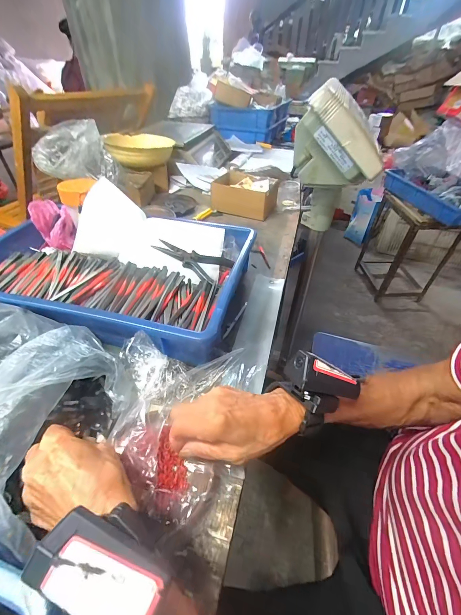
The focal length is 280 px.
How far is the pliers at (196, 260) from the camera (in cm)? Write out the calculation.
Edge pixels: (151, 246), (232, 267)
Actual span across the view ~ 14.8 cm
Span in the image = sqrt((232 - 151)**2 + (267 - 246)**2) = 84 px
Depth = focal length * actual span / span in the image = 280 * 14.8 / 84 = 49.3 cm
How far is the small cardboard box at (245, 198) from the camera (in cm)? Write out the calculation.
Edge pixels: (210, 187), (276, 202)
Actual span across the view ~ 17.1 cm
Span in the image = sqrt((276 - 210)**2 + (202 - 187)**2) = 68 px
Depth = focal length * actual span / span in the image = 280 * 17.1 / 68 = 70.4 cm
